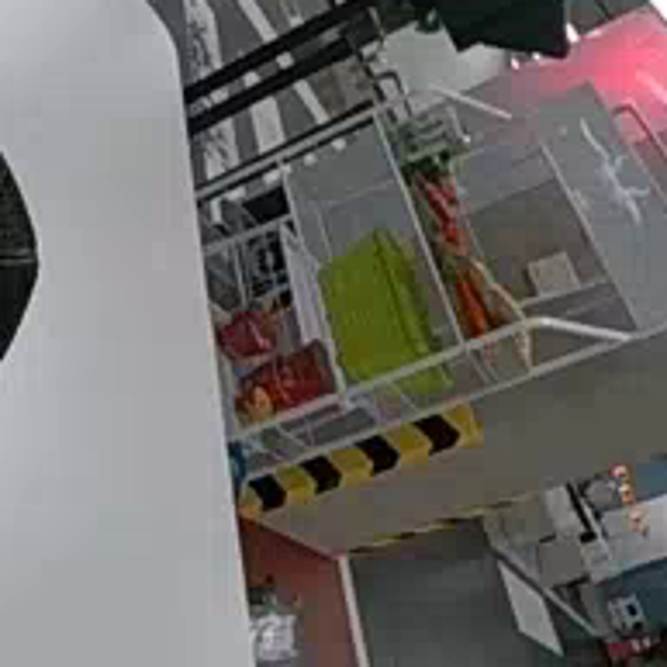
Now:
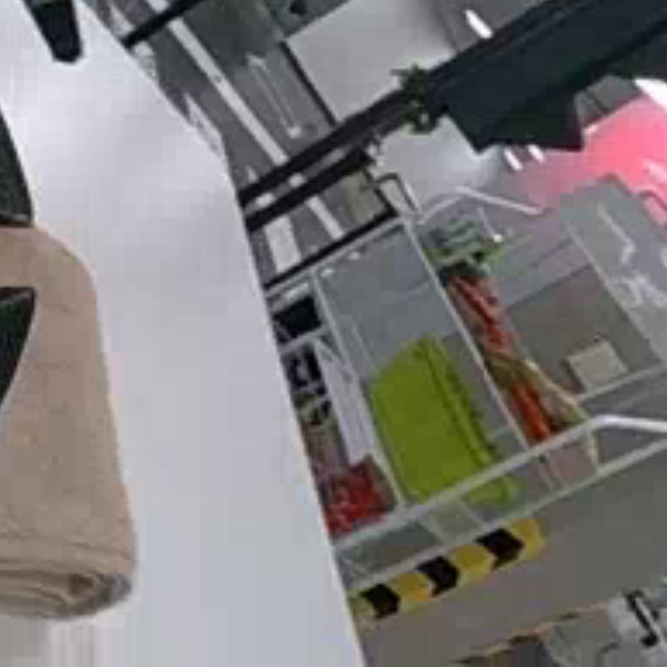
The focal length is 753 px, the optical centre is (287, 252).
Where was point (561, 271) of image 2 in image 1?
[531, 179]
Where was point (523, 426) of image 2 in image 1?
[462, 322]
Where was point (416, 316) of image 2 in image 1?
[379, 210]
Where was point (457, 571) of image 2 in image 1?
[396, 454]
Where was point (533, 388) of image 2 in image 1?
[477, 287]
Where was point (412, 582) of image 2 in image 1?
[354, 460]
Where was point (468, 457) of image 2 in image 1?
[406, 347]
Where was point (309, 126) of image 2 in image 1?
[311, 14]
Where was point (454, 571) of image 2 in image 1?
[393, 454]
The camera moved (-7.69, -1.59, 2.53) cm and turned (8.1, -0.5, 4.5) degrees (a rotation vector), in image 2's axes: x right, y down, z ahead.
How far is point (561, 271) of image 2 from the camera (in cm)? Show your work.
Same point in image 1: (531, 179)
Lens distortion: small
With the camera's turn undone = (531, 179) rotated by (-8.1, 0.5, -4.5) degrees = (535, 266)
Parallax in x = 535 - 561 = -26 px
Pixels from centre = 535 - 287 = 248 px
Depth = (focal length · move right - pixels from centre · move ahead) / parallax = (753 · (-7.69) - 248 · 2.53) / (-26) = (-5790.57 - 627.44) / (-26) = -6418.01 / (-26) = 246.8 cm
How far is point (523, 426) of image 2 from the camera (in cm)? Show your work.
Same point in image 1: (462, 322)
Lens distortion: small
With the camera's turn undone = (462, 322) rotated by (-8.1, 0.5, -4.5) degrees = (482, 417)
Parallax in x = 482 - 523 = -41 px
Pixels from centre = 482 - 287 = 195 px
Depth = (focal length · move right - pixels from centre · move ahead) / parallax = (753 · (-7.69) - 195 · 2.53) / (-41) = (-5790.57 - 493.35) / (-41) = -6283.92 / (-41) = 153.3 cm
